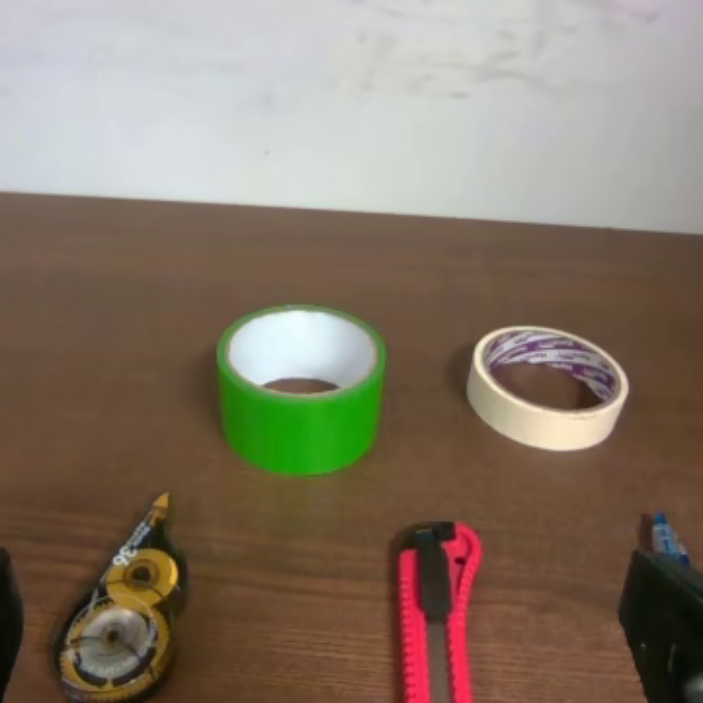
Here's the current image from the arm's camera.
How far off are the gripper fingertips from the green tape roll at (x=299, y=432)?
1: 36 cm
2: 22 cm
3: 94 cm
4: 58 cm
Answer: 2
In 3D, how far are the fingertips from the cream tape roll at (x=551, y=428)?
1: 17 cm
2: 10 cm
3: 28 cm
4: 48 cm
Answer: 3
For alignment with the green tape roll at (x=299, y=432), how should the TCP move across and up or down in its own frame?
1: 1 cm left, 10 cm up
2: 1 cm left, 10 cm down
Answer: 2
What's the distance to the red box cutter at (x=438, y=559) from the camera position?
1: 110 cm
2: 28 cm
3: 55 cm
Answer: 2
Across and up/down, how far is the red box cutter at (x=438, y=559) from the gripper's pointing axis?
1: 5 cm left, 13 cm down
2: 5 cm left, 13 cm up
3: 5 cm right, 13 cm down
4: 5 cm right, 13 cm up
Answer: 3
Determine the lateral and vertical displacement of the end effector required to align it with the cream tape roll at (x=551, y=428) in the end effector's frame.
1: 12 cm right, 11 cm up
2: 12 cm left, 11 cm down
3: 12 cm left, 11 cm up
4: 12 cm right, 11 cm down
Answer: 4
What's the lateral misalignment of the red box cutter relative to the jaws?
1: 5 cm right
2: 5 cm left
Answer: 1
